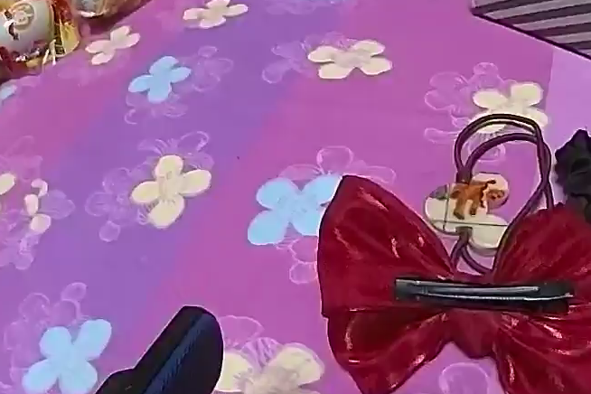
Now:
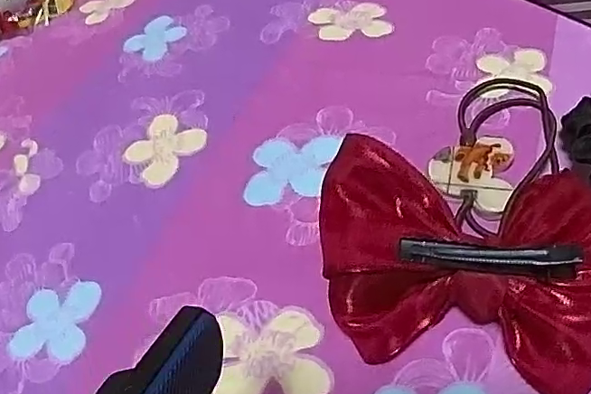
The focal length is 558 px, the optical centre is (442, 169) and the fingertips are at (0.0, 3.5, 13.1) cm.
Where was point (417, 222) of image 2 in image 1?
[413, 261]
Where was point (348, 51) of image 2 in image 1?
[348, 89]
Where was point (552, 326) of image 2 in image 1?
[544, 360]
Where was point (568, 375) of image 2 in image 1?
out of view
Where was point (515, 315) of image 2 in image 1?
[508, 350]
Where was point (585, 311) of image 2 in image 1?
[577, 344]
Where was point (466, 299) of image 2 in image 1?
[461, 335]
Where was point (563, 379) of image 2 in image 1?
out of view
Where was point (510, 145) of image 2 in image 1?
[505, 180]
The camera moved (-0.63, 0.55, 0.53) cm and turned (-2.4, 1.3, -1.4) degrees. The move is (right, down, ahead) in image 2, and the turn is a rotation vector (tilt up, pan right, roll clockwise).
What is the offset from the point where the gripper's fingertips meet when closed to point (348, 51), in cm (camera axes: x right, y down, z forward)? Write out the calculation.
Same point in image 1: (348, 89)
Lens distortion: too large to triangulate
Estimated depth ≈ 26.3 cm
Right of the camera ≈ -4.5 cm
Down from the camera ≈ -5.7 cm
From the fingertips = (right, down, depth) − fingertips = (-4.5, -5.7, 26.3) − (0.0, 3.5, 13.1) = (-4.5, -9.2, 13.2) cm
Would closing now pinch that exact spot? no
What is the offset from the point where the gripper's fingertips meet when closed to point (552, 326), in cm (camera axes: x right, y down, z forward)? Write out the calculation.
Same point in image 1: (544, 360)
Lens distortion: small
With the camera's turn undone = (544, 360) rotated by (2.4, -1.3, 1.4) degrees = (525, 336)
Shift in x = 525 − 552 = -27 px
Pixels from centre = 525 − 442 = 83 px
Depth = (focal length × move right − pixels from centre × move ahead) ÷ shift = (558 × (-0.63) − 83 × 0.53) ÷ (-27) = (-351.54 − 43.99) ÷ (-27) = -395.53 ÷ (-27) = 14.6 cm
Right of the camera ≈ 3.0 cm
Down from the camera ≈ 4.3 cm
From the fingertips = (right, down, depth) − fingertips = (3.0, 4.3, 14.6) − (0.0, 3.5, 13.1) = (3.0, 0.8, 1.5) cm
Would closing now pinch that exact spot? maybe
